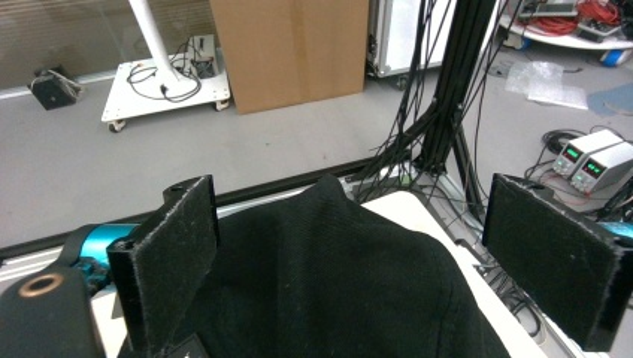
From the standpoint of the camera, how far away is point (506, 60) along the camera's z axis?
2.142 meters

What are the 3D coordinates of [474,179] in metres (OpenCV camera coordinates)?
(0.584, 0.005, 1.202)

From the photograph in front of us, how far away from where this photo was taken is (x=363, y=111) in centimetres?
177.7

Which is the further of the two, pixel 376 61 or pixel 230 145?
pixel 376 61

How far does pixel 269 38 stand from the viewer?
157.0 cm

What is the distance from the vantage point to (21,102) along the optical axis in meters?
1.974

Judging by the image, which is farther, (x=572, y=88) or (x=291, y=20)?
(x=572, y=88)

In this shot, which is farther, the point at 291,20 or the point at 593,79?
the point at 593,79

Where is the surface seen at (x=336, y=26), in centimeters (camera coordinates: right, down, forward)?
(9.9, -75.8, 160.9)

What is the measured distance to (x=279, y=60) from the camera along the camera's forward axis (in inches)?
65.23

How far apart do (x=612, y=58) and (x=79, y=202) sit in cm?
305.0

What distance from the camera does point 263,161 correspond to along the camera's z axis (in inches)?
60.18

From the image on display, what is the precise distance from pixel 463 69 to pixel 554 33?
5.132 ft

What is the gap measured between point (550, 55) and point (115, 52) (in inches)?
113.20

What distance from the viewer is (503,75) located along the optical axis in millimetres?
2018

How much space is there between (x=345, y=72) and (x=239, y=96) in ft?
1.950

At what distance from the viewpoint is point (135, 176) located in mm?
1488
